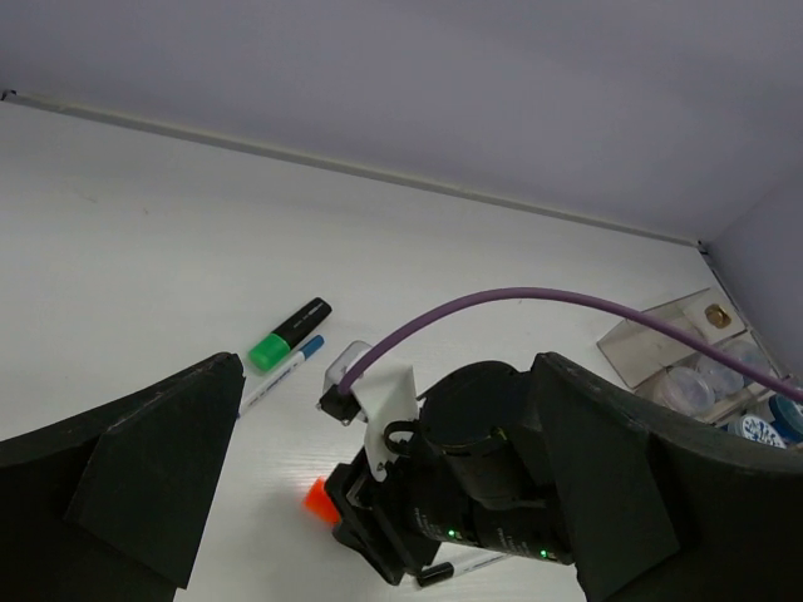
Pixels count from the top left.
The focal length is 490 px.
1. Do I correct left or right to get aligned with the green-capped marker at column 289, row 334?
Left.
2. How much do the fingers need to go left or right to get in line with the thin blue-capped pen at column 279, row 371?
11.2 centimeters to the left.
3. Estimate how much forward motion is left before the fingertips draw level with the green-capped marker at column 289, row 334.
20.3 centimeters.
